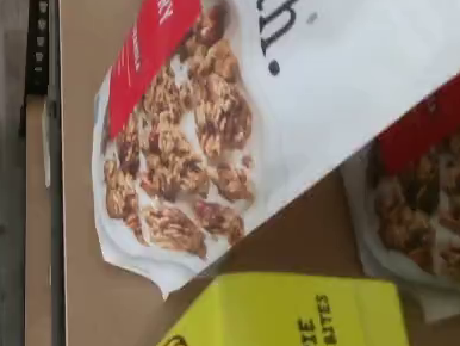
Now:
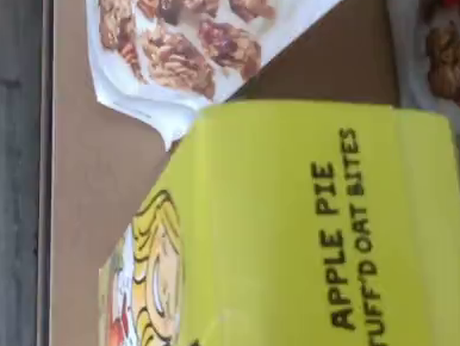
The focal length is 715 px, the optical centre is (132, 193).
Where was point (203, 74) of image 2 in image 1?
[196, 239]
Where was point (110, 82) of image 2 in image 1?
[115, 245]
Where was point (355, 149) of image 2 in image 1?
[328, 310]
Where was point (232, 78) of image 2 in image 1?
[221, 242]
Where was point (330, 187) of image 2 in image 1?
[312, 338]
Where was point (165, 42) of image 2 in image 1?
[164, 214]
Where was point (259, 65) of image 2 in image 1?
[242, 234]
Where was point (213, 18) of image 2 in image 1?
[205, 199]
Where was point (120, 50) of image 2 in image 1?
[125, 219]
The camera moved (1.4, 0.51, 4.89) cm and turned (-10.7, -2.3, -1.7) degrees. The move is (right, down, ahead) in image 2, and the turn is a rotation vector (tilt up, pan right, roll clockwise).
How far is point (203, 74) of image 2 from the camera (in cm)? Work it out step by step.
In image 1: (196, 239)
Lens distortion: small
Corrected for the turn = (196, 239) rotated by (10.7, 2.3, 1.7) degrees = (226, 107)
Parallax in y = 107 − 74 = 33 px
Pixels from centre = 107 − 193 = -86 px
Depth = (focal length × move down − pixels from centre × move ahead) / parallax = (715 × 0.51 − (-86) × 4.89) / 33 = (364.65 − (-420.54)) / 33 = 785.19 / 33 = 23.8 cm
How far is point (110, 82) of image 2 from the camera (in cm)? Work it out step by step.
In image 1: (115, 245)
Lens distortion: small
Corrected for the turn = (115, 245) rotated by (10.7, 2.3, 1.7) degrees = (144, 111)
Parallax in x = 144 − 110 = 34 px
Pixels from centre = 144 − 132 = 12 px
Depth = (focal length × move right − pixels from centre × move ahead) / parallax = (715 × 1.4 − 12 × 4.89) / 34 = (1001 − 58.68) / 34 = 942.32 / 34 = 27.7 cm
